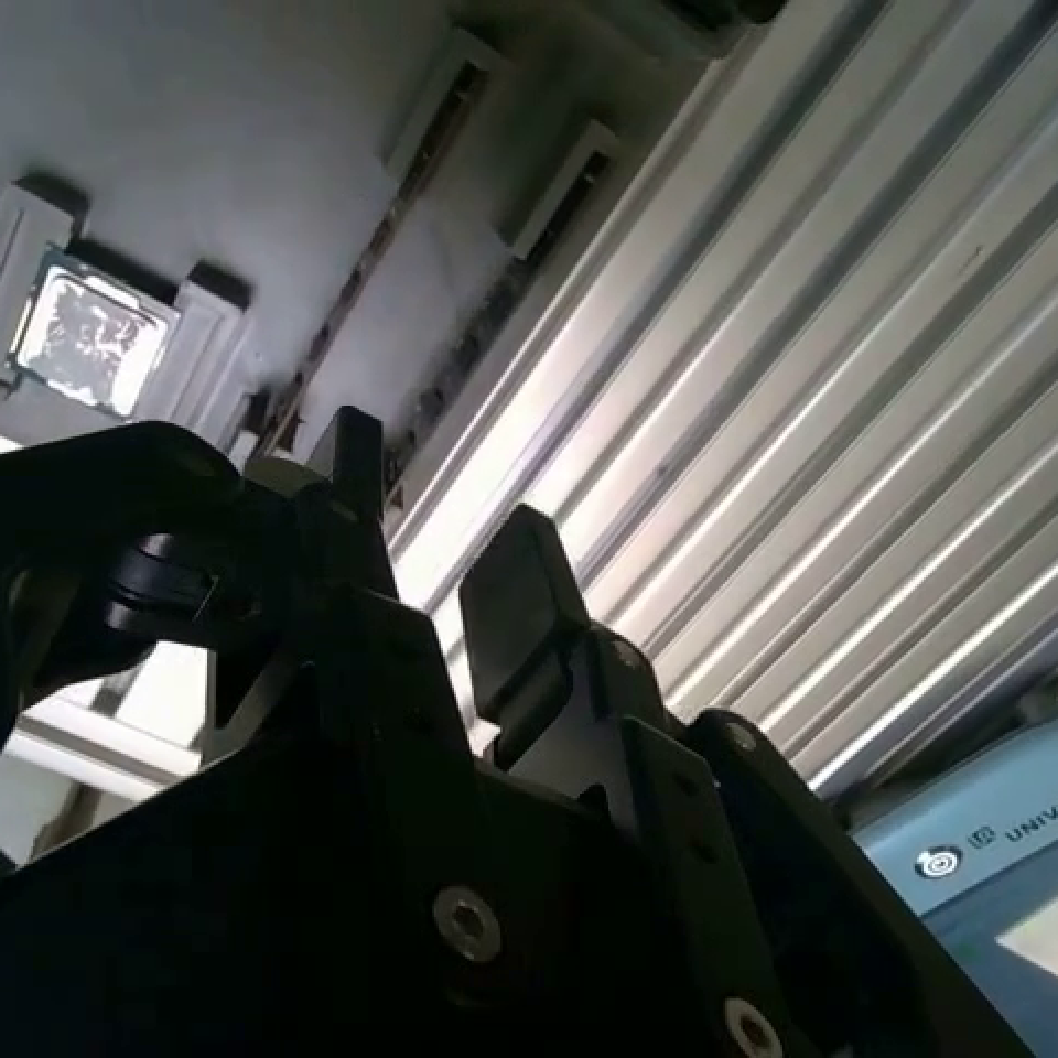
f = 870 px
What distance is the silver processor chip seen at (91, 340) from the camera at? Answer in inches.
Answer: 9.1 in
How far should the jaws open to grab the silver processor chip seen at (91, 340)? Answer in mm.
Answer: 35 mm
